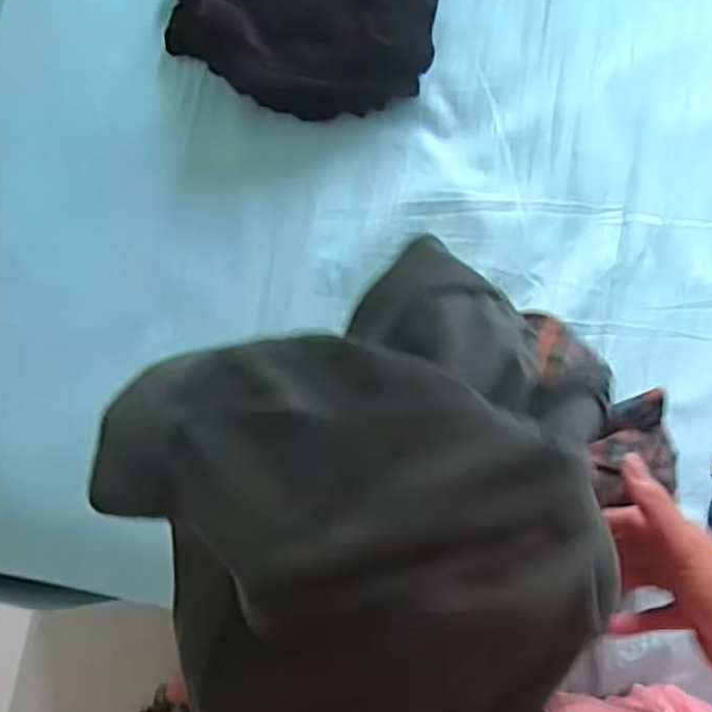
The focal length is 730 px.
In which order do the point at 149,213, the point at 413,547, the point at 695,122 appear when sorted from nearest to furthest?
the point at 413,547, the point at 695,122, the point at 149,213

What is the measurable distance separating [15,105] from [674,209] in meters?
0.768

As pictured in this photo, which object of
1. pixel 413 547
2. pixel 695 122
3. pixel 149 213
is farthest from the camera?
pixel 149 213

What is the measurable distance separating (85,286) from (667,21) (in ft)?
2.339

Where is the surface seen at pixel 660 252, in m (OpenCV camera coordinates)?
(0.324, -0.108, 0.755)

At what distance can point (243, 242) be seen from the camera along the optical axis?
2.822 feet

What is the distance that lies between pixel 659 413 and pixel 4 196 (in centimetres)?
77.2

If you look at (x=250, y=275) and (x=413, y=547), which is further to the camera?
(x=250, y=275)

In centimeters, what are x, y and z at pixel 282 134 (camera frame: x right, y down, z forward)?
(-7.6, -24.4, 87.6)

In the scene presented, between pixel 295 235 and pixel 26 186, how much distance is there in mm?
322

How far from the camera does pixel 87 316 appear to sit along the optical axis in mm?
871

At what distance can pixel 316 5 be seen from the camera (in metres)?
0.850

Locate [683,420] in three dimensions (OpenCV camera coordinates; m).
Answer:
(0.335, 0.067, 0.707)

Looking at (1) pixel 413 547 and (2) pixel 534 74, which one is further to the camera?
(2) pixel 534 74

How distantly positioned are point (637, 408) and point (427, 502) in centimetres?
53.5

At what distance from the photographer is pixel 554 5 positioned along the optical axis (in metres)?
0.849

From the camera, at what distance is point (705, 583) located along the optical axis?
331mm

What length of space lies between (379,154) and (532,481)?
67.4cm

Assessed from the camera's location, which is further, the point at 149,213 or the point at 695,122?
the point at 149,213

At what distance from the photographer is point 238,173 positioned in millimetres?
877

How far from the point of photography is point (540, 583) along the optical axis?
0.226m

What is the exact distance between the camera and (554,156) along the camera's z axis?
80.4 cm

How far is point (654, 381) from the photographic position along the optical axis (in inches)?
28.73
